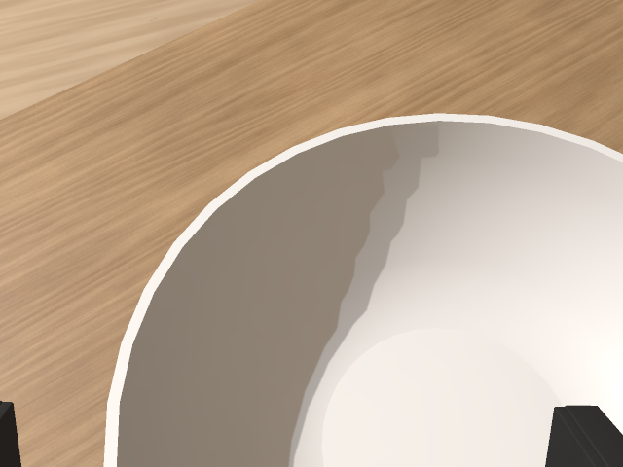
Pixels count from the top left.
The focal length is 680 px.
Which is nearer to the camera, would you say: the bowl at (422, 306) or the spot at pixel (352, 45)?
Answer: the bowl at (422, 306)
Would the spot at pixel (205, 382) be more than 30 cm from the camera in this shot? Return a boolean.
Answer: false
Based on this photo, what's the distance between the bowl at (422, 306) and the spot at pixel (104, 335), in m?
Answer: 0.106 m
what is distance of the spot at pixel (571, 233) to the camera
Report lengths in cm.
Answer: 21.3 cm
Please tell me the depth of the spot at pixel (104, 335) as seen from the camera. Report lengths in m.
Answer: 0.224 m
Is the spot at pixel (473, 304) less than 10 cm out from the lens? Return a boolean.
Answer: false
